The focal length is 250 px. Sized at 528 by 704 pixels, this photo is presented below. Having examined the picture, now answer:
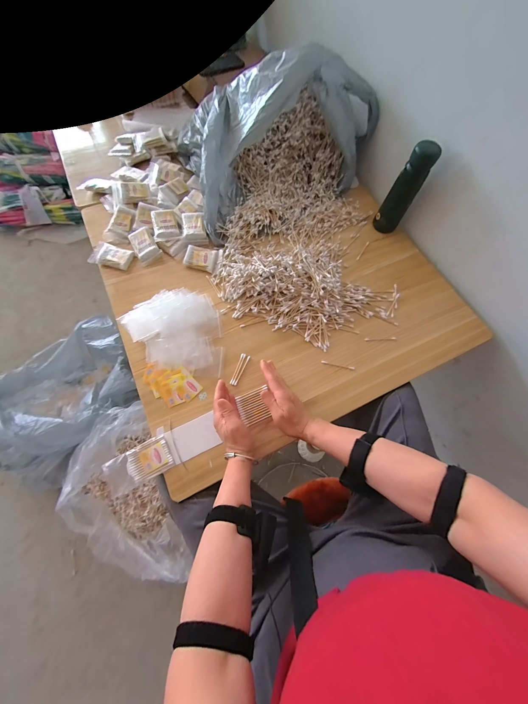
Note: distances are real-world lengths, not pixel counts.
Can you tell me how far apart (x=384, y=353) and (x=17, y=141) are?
1.779 metres

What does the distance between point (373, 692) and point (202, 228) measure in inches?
28.76

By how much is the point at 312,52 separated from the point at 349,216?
33.3 centimetres

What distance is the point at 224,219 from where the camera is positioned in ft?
2.012

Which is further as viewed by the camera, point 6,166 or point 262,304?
point 6,166

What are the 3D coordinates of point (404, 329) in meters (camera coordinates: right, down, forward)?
(0.309, -0.049, 0.538)

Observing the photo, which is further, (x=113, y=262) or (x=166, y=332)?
(x=113, y=262)

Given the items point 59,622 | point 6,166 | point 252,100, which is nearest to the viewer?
point 252,100

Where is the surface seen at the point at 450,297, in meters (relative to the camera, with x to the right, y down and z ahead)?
(0.421, -0.123, 0.556)

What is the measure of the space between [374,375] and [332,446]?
209mm

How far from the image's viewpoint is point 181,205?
62.8 centimetres

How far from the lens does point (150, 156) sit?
70.9 centimetres

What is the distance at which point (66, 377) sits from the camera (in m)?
1.030

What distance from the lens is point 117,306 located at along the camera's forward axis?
1.824 feet

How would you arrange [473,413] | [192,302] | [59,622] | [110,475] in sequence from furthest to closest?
[59,622]
[473,413]
[192,302]
[110,475]

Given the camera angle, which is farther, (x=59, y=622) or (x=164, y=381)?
(x=59, y=622)

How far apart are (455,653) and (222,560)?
0.721ft

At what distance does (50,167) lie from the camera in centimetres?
114.8

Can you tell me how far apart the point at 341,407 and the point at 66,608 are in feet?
3.860

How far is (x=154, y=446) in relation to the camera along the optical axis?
1.480ft

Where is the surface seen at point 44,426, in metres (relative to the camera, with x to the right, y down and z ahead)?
(-0.649, 0.219, 0.726)

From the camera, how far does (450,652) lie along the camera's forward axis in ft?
0.533

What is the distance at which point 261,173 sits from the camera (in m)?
0.673
